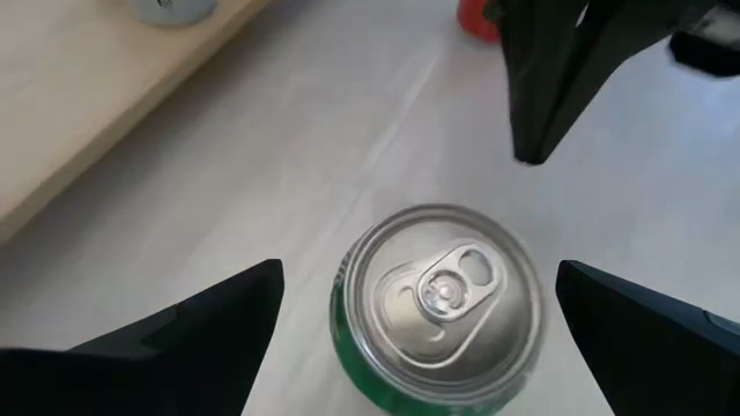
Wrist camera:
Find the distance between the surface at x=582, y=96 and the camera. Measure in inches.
approx. 5.5 inches
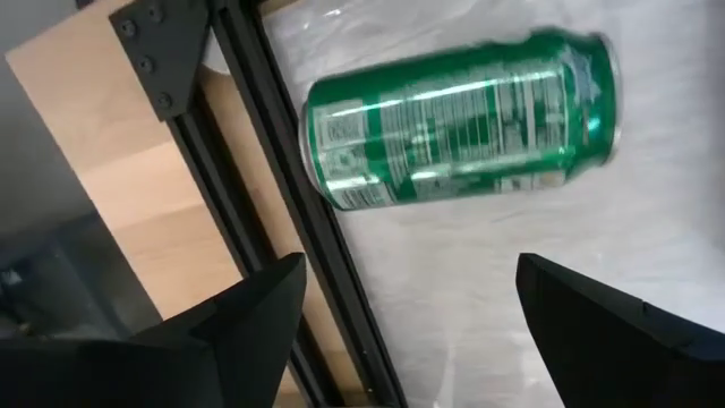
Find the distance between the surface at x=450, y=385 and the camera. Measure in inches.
approx. 11.0 inches
